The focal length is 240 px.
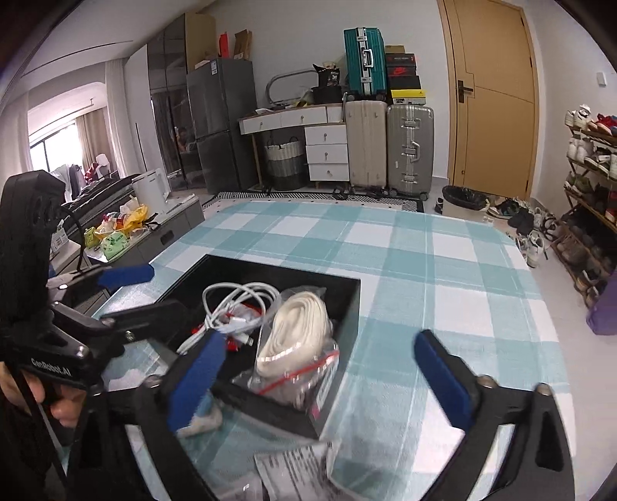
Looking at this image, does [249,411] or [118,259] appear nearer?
[249,411]

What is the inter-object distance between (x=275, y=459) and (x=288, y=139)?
2.441 metres

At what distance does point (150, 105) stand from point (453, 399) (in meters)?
3.475

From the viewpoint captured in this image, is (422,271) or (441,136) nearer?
(422,271)

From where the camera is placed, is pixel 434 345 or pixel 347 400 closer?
pixel 434 345

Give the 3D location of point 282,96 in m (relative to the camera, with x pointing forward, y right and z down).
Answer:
(1.828, -0.360, -1.647)

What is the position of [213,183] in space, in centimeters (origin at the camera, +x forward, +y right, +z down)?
(223.8, -113.6, -89.0)

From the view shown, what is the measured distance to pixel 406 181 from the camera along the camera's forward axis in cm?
159.9

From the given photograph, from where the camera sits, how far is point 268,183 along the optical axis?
2162mm

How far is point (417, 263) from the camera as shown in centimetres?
32.3

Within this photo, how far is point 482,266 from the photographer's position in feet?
0.995

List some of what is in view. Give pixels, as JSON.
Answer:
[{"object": "bagged white rope coil", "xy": [293, 328]}, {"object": "black box", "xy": [347, 308]}, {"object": "coiled white cable", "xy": [234, 301]}]

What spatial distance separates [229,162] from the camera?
6.635ft

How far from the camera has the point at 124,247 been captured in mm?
679

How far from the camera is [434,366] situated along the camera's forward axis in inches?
3.33

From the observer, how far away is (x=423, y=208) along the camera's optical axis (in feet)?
4.979

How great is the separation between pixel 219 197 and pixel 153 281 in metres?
2.112

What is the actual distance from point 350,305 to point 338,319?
5.7cm
